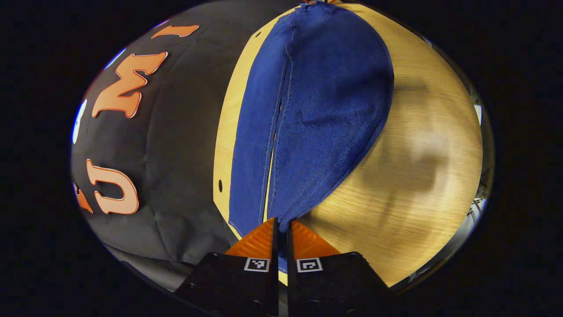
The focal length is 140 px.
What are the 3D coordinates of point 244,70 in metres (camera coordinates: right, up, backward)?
(-0.160, 0.450, -0.484)

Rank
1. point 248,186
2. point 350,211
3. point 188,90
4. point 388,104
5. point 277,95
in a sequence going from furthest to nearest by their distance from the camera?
point 188,90 → point 248,186 → point 277,95 → point 350,211 → point 388,104

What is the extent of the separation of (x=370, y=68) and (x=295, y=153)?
0.532 ft

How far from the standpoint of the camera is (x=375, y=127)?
4.54 inches

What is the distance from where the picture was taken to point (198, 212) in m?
0.670

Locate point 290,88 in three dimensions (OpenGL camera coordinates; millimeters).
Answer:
(16, 138, -210)

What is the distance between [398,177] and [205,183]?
81.7 centimetres

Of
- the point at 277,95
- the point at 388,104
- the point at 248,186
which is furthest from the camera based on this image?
the point at 248,186

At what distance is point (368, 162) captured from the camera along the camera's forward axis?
0.420 feet

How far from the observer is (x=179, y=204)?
1.946ft

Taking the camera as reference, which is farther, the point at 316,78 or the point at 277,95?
the point at 277,95

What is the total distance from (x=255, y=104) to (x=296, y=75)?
14.7cm

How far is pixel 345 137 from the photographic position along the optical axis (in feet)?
0.451

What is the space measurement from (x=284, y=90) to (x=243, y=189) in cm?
28.1

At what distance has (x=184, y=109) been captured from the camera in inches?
21.65

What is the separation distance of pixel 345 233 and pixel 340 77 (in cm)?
21.8

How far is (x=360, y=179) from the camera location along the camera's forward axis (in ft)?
0.441

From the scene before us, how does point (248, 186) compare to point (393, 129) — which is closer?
point (393, 129)

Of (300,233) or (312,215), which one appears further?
(312,215)

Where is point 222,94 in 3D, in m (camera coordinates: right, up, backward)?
(-0.330, 0.423, -0.665)

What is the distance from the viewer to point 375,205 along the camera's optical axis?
116 mm

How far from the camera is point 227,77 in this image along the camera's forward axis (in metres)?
0.660

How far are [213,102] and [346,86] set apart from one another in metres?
0.726
